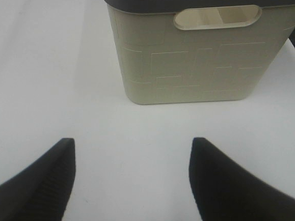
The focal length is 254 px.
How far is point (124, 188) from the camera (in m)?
0.34
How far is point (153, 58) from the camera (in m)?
0.32
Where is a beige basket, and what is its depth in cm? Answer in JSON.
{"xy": [193, 48], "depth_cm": 30.9}
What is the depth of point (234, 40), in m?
0.30
